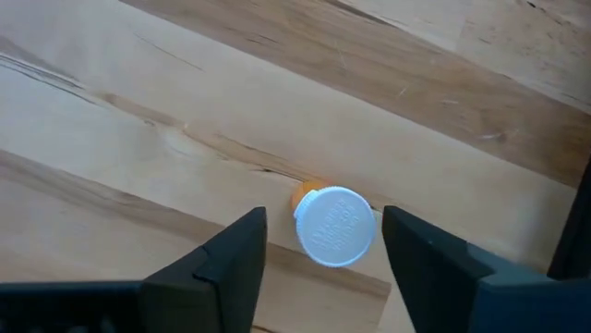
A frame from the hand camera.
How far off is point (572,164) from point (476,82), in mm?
approximately 80 millimeters
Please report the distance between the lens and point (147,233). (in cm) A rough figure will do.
approximately 15 centimeters
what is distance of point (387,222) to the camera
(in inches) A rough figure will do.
approximately 4 inches
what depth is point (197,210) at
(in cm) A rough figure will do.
approximately 15 centimeters
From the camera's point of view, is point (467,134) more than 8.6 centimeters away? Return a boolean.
true
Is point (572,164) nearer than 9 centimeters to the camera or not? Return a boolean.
false
